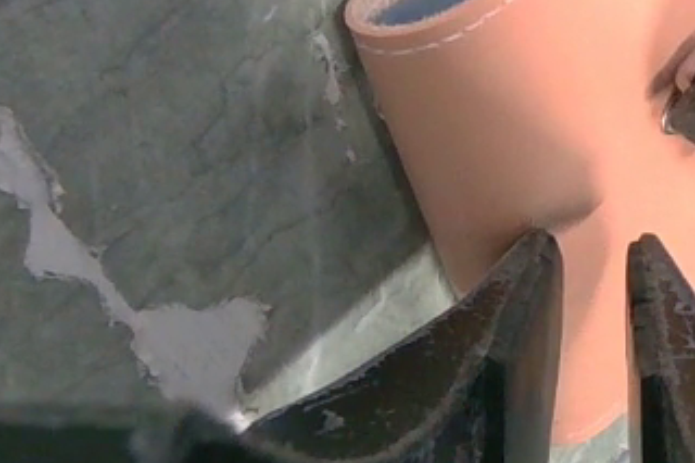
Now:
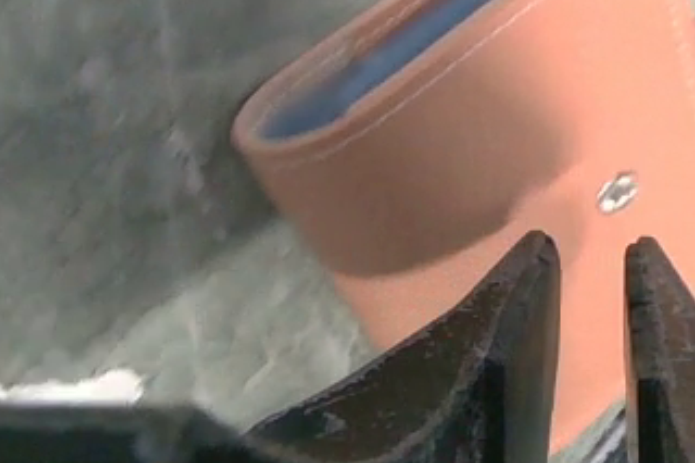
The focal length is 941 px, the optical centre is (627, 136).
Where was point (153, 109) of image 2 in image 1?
[303, 6]
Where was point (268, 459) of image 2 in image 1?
on the gripper
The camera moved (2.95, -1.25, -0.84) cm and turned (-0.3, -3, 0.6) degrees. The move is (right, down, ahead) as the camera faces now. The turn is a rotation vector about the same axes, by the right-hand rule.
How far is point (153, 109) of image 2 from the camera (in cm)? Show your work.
Same point in image 1: (303, 6)
Lens distortion: small
With the camera's turn undone = (303, 6) rotated by (0.3, 3, -0.6) degrees = (356, 6)
Shift in x = 356 - 153 = 203 px
Pixels from centre = 356 - 627 = -271 px
Depth = (focal length * move right - pixels from centre * move ahead) / shift = (941 * 2.95 - (-271) * (-0.84)) / 203 = (2775.95 - 227.64) / 203 = 2548.31 / 203 = 12.6 cm
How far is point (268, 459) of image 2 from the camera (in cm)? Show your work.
Same point in image 1: it moves with the camera, so can't triangulate
Depth by eye ~ 3.9 cm
